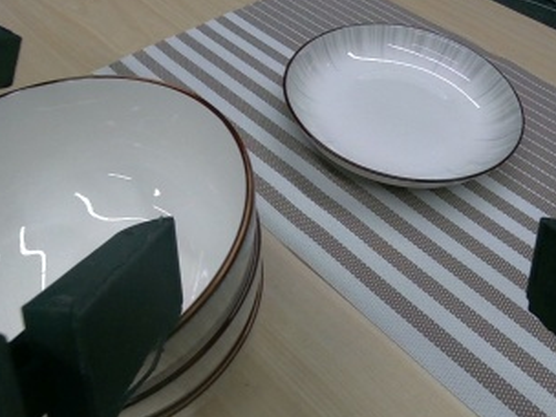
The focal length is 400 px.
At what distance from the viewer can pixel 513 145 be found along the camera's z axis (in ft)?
0.85

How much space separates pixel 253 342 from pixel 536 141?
0.27 meters

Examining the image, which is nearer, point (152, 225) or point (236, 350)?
point (152, 225)

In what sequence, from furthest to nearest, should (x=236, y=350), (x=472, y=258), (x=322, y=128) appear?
(x=322, y=128), (x=472, y=258), (x=236, y=350)

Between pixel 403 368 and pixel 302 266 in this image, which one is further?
pixel 302 266

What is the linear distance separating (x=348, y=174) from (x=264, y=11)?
0.742 ft

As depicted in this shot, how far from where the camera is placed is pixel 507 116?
289 mm

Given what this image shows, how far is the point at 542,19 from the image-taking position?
1.57 meters

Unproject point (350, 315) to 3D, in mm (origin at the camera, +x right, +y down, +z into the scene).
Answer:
(42, 61, 226)

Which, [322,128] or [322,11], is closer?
[322,128]

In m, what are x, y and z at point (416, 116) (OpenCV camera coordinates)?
(0.112, -0.075, 0.312)

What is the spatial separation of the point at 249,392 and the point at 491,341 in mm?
137

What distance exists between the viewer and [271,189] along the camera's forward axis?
27.7 centimetres

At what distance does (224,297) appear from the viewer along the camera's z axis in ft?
0.39

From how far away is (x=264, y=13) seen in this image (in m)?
0.41

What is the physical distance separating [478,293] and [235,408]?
154 mm

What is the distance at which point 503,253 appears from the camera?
247 mm

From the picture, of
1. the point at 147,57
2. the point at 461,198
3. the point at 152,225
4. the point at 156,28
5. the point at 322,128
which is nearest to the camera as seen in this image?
the point at 152,225

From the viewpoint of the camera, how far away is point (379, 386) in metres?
0.20

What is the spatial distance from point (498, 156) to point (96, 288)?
273mm

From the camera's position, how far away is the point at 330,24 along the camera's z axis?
1.304 feet

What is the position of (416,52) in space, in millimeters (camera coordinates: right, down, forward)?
(124, -141, 344)

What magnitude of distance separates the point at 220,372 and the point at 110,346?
9.2 centimetres
